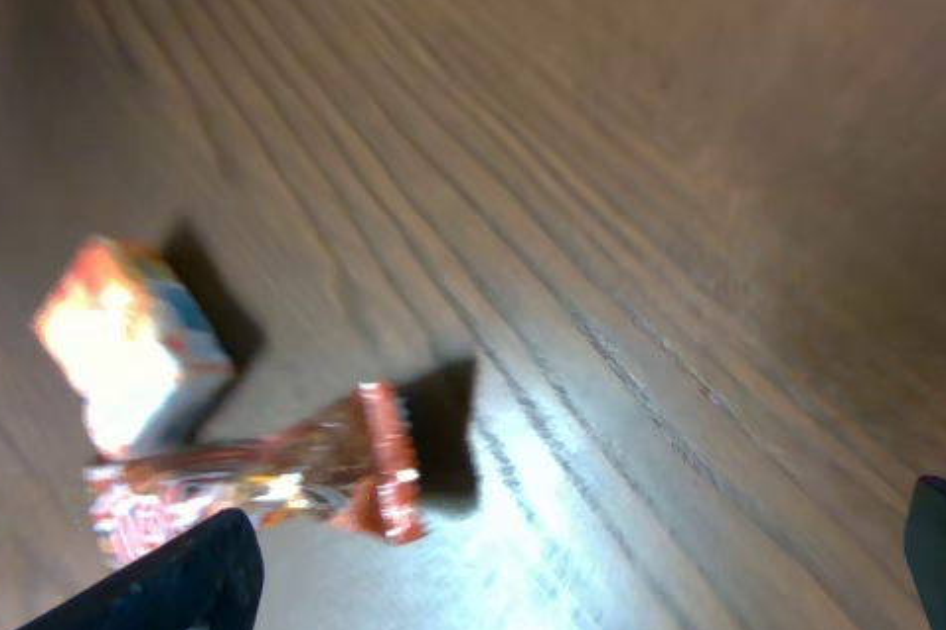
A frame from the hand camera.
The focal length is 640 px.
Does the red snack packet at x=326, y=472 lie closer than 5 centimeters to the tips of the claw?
Nope.
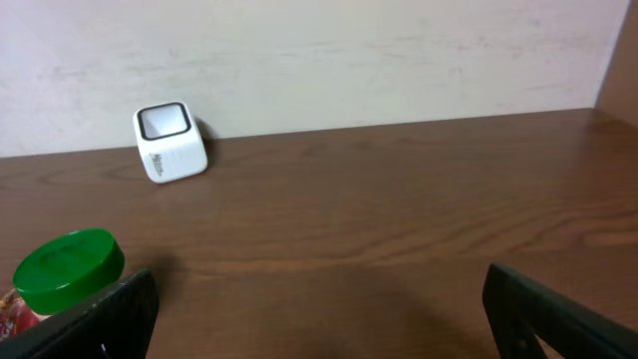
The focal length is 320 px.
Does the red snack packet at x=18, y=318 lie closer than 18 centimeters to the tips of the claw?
Nope.
